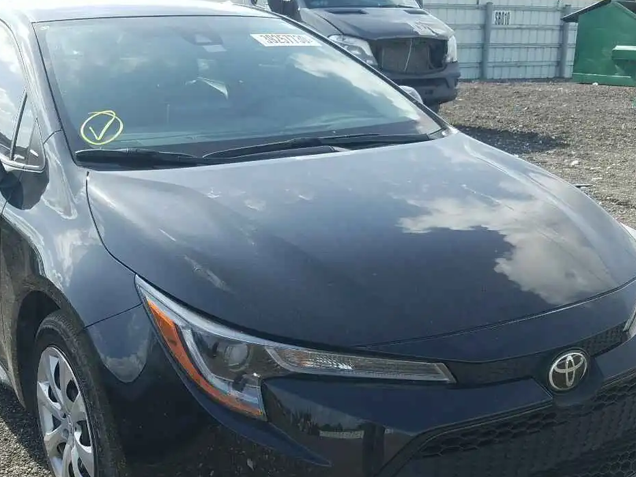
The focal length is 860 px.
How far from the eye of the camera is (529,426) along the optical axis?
85.7 inches

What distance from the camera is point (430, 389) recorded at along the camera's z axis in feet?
6.82

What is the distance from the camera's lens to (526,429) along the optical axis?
2.17 meters

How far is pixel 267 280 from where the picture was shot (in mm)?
2224

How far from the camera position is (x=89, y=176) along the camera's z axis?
269cm

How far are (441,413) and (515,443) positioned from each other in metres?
0.25

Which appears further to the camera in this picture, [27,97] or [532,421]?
[27,97]

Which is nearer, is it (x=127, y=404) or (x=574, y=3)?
(x=127, y=404)

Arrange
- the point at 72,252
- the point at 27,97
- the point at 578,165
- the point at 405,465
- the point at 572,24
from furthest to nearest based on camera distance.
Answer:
the point at 572,24, the point at 578,165, the point at 27,97, the point at 72,252, the point at 405,465

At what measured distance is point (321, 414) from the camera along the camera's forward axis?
6.63 ft

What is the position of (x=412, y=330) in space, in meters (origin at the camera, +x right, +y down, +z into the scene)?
(0.23, 0.23, 2.15)

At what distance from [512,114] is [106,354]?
484 inches

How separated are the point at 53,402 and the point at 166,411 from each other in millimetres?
693

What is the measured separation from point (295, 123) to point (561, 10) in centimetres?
2119

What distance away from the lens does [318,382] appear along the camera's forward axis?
2.05m

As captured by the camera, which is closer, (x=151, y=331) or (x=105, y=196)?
(x=151, y=331)

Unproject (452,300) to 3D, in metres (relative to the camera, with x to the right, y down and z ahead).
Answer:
(0.34, 0.16, 2.26)

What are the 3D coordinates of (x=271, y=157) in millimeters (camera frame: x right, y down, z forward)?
(-162, -280, 3001)

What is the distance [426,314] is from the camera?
2195mm

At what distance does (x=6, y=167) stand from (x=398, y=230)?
4.77ft

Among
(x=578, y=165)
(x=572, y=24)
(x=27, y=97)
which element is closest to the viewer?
(x=27, y=97)

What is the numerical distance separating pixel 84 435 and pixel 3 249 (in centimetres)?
79

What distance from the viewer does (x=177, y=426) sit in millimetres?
2114
